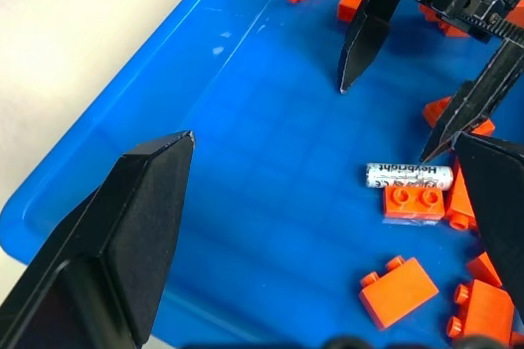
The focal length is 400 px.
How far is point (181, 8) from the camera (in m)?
0.21
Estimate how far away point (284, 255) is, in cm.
19.3
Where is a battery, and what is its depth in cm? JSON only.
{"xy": [408, 176], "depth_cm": 19.9}
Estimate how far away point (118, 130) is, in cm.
18.3
